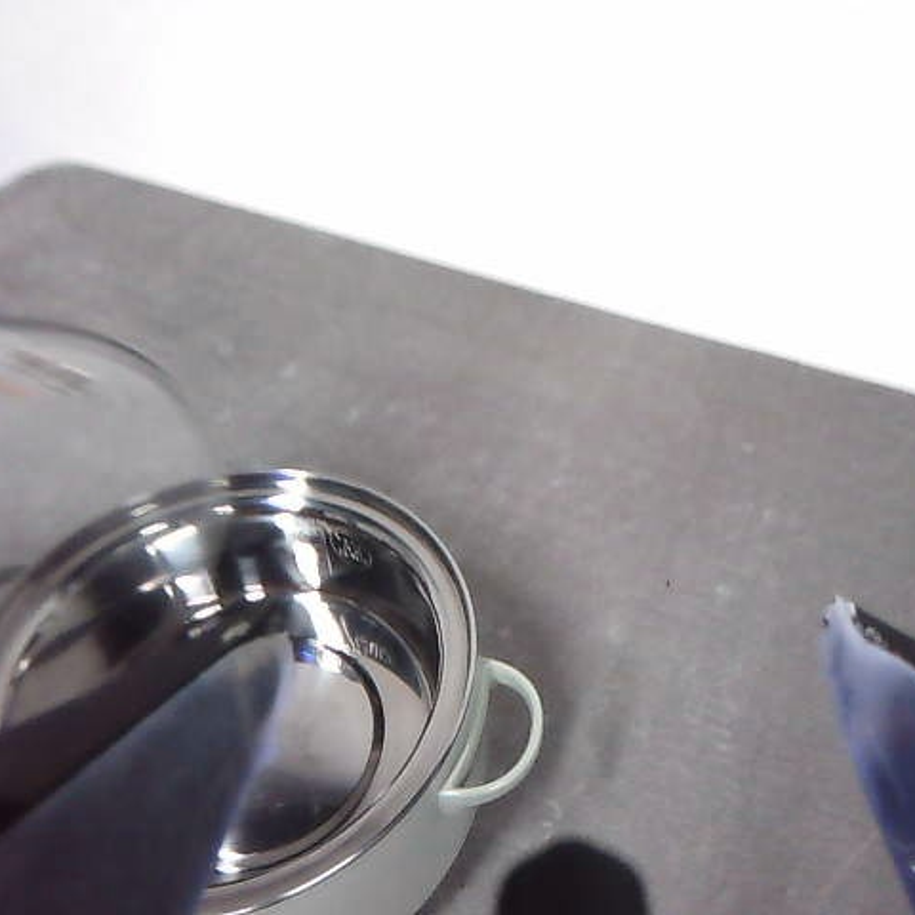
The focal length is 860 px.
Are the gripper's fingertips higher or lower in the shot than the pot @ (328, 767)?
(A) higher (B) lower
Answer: A
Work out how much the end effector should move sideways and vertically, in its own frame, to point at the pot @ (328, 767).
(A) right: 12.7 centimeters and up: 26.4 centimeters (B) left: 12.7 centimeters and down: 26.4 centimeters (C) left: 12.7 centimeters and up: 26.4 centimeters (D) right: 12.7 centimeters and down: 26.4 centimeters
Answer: B
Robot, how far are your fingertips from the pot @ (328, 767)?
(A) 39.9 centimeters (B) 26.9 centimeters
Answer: A
